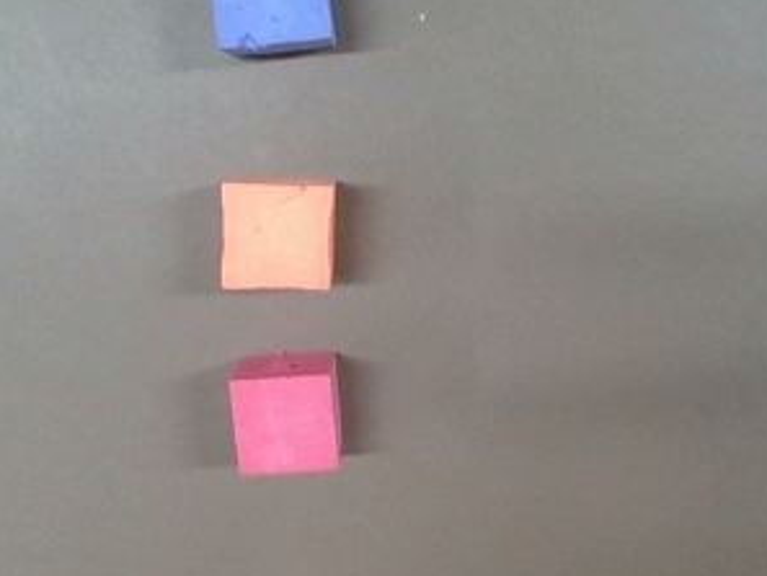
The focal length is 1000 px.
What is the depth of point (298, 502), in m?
0.668
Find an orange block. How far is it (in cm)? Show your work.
Position in the image: (280, 223)
Opposite edges: (223, 235), (331, 235)
Span in pixels = 331 - 223 = 108 px
Physical span ≈ 6.1 cm
Distance from the camera = focal length × physical span / span in pixels = 1000 × 6.1 / 108 = 56.5 cm
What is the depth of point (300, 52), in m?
0.591
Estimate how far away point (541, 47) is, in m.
0.589
